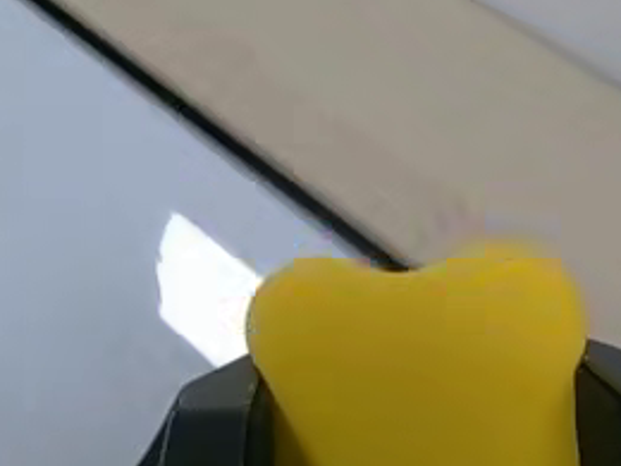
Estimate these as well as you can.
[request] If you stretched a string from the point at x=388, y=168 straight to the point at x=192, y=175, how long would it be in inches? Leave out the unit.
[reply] 11.2
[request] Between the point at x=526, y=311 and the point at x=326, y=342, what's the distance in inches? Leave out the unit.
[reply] 0.8
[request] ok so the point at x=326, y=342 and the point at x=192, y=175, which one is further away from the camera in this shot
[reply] point at x=192, y=175
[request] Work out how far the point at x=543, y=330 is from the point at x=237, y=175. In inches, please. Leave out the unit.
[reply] 4.8
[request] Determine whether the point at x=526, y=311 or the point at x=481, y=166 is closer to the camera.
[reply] point at x=526, y=311
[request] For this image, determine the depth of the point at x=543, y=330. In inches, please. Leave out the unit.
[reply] 3.6
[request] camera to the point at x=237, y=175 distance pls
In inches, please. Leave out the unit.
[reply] 8.0
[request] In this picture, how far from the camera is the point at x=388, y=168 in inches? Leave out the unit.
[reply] 19.0
